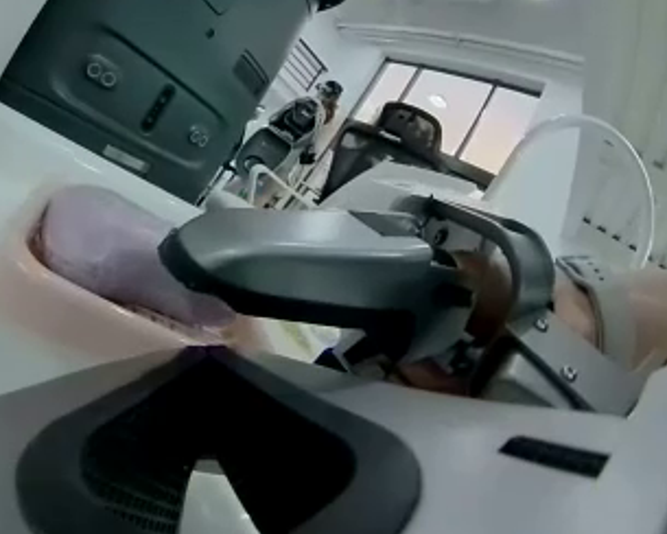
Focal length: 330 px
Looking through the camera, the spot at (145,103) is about 413 mm away.
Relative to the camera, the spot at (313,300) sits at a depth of 95 mm.
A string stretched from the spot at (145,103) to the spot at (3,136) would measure 406 mm.
